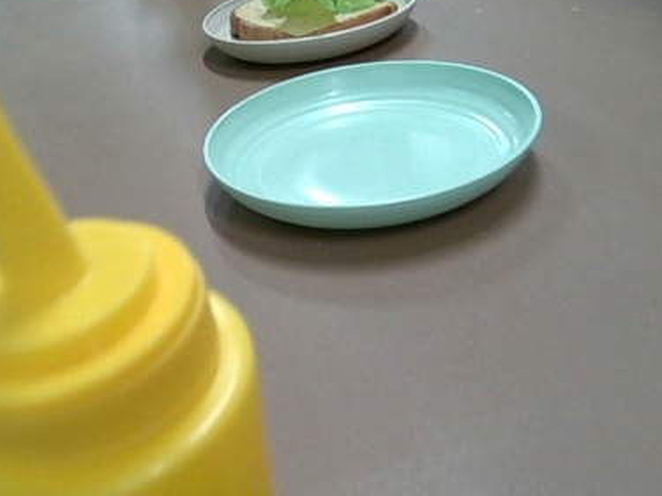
So how far away from us is the bottle at pixel (117, 456) in this picture? -> That's 79 millimeters.
Do you think point (482, 435) or point (313, 96) is closer to the camera? -> The closer one is point (482, 435).
Order point (122, 154) and point (463, 341) by distance to the camera: which is closest? -> That's point (463, 341).
closer one? point (615, 272) / point (655, 406) -> Point (655, 406) is closer.
i need the depth for point (654, 191) -> Depth: 375 millimeters.
How long would a straight line from the bottle at pixel (117, 456) to point (463, 341) be? -> That's roughly 229 millimeters.
